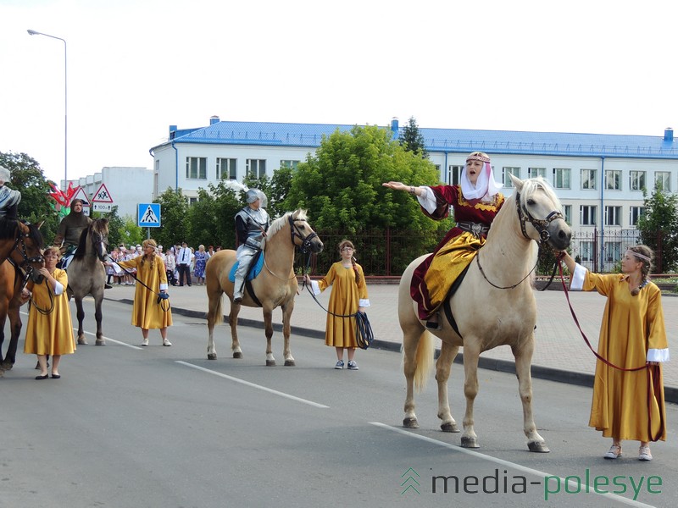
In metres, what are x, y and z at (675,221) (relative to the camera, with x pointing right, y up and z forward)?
(15.58, 1.51, 41.88)

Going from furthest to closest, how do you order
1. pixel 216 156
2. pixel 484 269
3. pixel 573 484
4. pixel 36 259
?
pixel 216 156 → pixel 36 259 → pixel 484 269 → pixel 573 484

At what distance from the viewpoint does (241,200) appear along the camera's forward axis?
50156mm

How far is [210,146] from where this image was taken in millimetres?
75562

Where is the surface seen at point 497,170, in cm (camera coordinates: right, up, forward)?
(1385, 731, 7931)

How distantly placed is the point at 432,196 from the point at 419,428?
224 cm

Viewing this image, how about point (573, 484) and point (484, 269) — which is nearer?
point (573, 484)

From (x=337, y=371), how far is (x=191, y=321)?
10.5 meters

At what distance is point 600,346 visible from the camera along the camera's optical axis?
7574mm

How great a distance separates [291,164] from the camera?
77000mm

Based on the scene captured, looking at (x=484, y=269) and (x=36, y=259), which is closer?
(x=484, y=269)

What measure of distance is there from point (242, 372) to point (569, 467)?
6.57m

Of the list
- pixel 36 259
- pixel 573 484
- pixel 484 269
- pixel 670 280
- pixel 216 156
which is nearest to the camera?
pixel 573 484

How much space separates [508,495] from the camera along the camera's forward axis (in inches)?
243

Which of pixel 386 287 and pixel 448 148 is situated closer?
pixel 386 287

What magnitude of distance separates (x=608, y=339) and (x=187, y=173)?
228ft

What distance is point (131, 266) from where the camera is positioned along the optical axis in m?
17.3

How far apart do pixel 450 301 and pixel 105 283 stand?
37.2ft

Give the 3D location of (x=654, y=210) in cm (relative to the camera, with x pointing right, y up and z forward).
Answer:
(1484, 205, 4256)

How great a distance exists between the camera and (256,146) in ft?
250

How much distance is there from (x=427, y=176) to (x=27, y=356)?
33005 millimetres

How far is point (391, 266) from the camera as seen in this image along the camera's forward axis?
41.7 metres

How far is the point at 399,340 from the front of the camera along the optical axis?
655 inches
